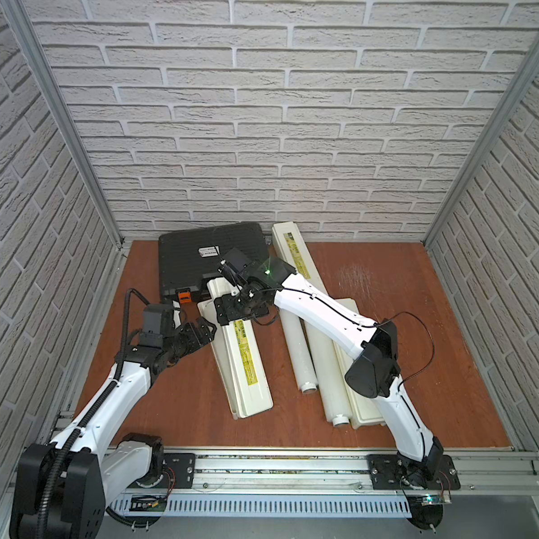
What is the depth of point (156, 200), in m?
1.14
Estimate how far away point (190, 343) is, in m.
0.76
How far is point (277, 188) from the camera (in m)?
1.11
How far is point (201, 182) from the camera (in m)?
1.09
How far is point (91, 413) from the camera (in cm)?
47.5
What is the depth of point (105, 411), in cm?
48.3
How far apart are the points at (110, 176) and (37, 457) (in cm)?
87.5
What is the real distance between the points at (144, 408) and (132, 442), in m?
0.20
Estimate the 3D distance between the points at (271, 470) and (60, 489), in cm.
47.2
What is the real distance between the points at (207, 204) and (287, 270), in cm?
63.5
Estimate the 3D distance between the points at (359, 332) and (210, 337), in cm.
35.7
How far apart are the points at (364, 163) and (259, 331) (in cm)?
62.8
